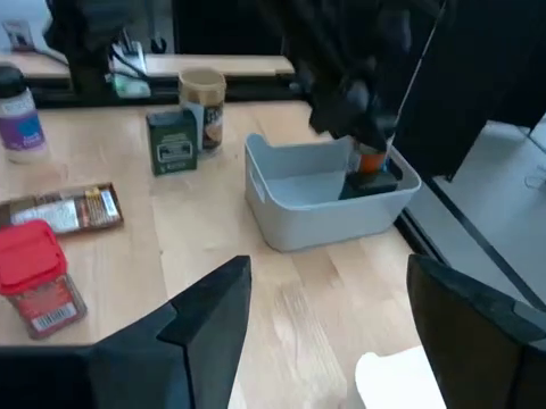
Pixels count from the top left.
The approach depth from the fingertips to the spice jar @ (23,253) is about 15.6cm.
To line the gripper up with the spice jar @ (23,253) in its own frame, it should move 22.3cm left and 7.9cm down.
